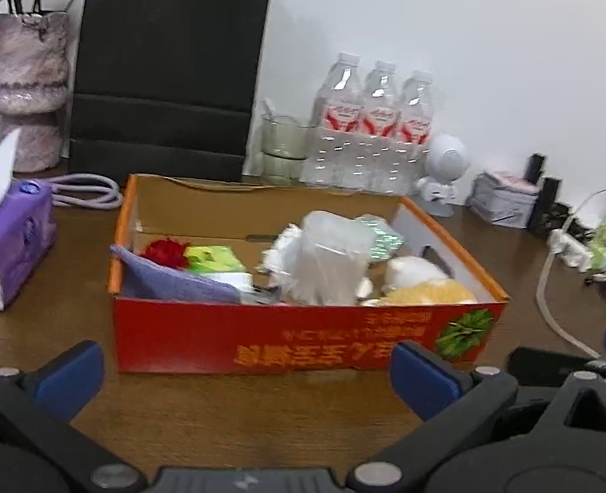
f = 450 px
The extra depth of the surface at x=102, y=240 over the surface at x=122, y=305 is 18.5 centimeters.
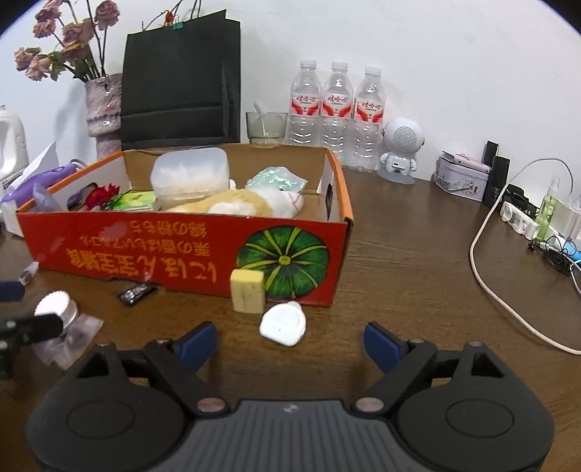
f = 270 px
The extra depth of the surface at x=129, y=206 over the surface at x=426, y=278 is 5.0 centimeters.
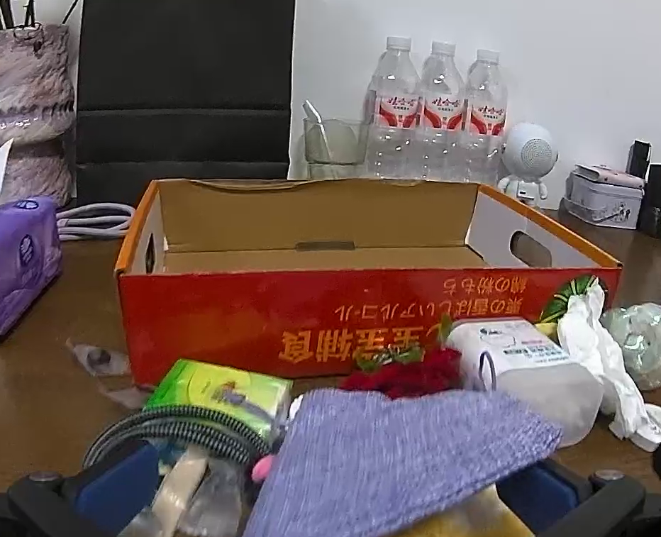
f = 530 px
The extra depth of the surface at x=372, y=116 over the surface at x=235, y=425 is 44.3 centimeters.
